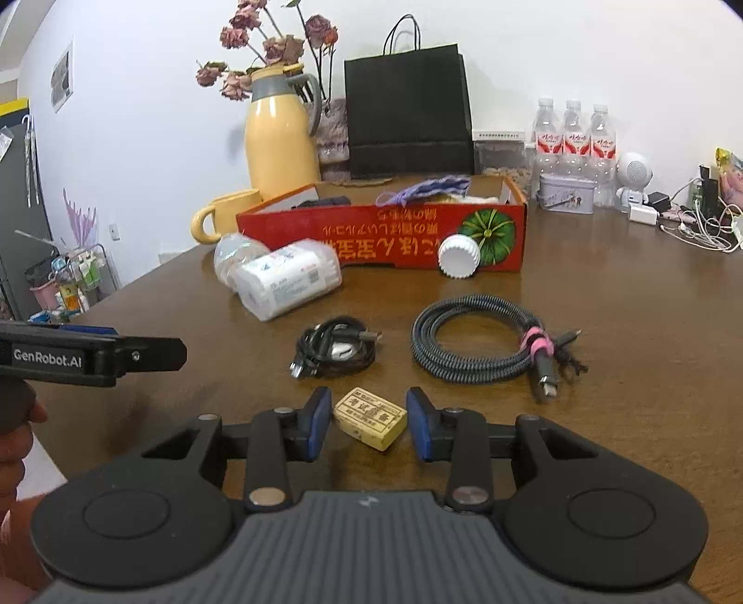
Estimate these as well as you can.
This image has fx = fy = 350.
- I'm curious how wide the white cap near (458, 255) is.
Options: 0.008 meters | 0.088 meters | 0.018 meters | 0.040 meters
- 0.040 meters
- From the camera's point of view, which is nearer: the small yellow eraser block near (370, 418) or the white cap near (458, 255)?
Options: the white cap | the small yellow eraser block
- the small yellow eraser block
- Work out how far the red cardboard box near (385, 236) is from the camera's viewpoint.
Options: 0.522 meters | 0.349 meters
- 0.349 meters
